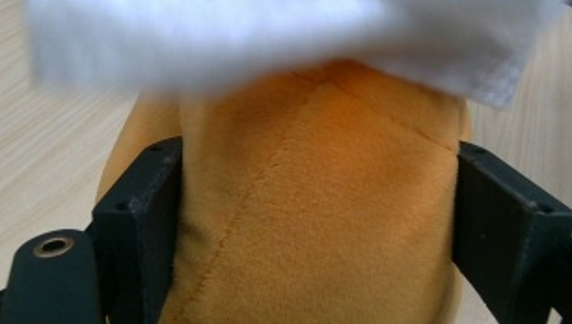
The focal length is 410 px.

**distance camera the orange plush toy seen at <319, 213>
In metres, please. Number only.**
0.072

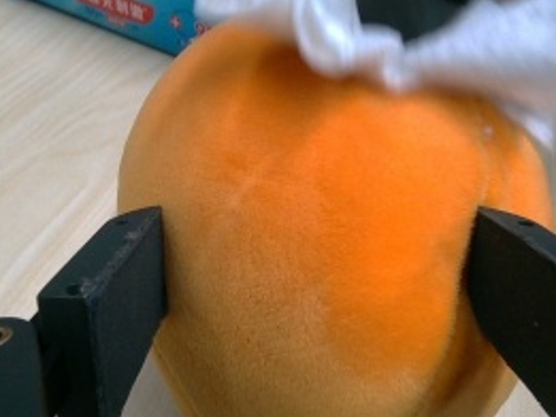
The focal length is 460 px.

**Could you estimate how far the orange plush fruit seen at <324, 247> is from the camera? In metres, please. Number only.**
0.079

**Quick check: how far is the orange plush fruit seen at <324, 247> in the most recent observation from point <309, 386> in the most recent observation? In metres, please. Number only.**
0.024

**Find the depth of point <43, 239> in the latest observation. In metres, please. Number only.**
0.178

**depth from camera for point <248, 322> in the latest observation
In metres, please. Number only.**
0.081

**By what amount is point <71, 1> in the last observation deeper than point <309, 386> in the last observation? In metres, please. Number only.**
0.192

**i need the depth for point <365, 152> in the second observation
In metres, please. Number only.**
0.082

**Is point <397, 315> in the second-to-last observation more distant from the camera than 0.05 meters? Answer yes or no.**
Yes

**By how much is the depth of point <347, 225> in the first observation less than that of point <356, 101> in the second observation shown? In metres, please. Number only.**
0.026

